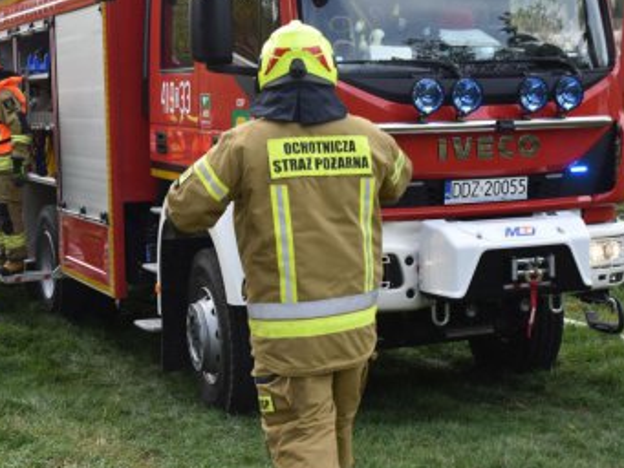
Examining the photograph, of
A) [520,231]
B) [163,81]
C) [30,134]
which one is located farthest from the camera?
[30,134]

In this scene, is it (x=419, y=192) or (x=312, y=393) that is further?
(x=419, y=192)

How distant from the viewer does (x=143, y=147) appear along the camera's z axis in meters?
6.85

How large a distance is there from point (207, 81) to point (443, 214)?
4.59ft

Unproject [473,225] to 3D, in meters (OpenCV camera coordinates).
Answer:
(0.76, -0.04, 5.37)

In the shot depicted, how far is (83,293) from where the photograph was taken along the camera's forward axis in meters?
8.50

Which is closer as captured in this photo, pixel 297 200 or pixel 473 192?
pixel 297 200

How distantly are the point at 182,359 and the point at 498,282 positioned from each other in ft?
6.48

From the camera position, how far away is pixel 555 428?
571 centimetres

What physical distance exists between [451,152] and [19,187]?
15.4 feet

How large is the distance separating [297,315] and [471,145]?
7.07 feet

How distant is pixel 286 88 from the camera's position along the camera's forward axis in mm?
3638

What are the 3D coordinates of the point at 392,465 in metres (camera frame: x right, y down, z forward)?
(0.35, 0.99, 4.93)

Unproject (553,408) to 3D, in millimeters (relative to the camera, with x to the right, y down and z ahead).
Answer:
(1283, 928, 6108)

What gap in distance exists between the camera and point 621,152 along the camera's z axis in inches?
230

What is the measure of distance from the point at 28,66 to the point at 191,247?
342 centimetres

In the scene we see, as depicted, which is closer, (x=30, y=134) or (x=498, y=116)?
(x=498, y=116)

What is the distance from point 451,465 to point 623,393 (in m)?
1.72

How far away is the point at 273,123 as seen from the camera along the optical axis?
3.63m

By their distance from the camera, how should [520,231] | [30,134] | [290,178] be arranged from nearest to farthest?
[290,178] → [520,231] → [30,134]

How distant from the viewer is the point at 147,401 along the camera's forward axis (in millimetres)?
6344

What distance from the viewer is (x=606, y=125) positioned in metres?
5.75

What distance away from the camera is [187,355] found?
641cm
